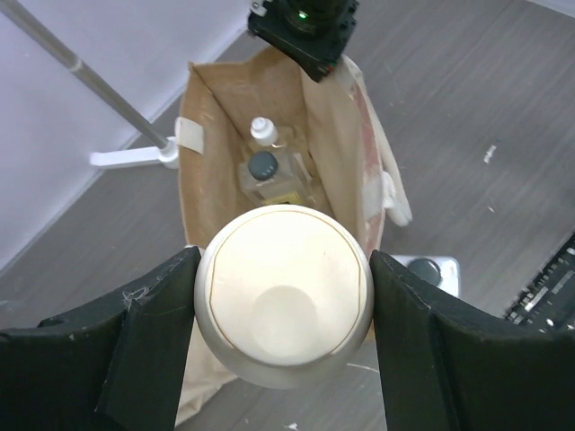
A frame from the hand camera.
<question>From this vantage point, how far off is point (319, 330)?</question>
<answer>0.114 m</answer>
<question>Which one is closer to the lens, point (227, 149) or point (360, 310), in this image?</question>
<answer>point (360, 310)</answer>
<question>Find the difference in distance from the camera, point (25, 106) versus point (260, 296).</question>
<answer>0.457 m</answer>
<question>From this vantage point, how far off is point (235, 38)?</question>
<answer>0.754 m</answer>
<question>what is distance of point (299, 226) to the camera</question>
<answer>0.129 m</answer>
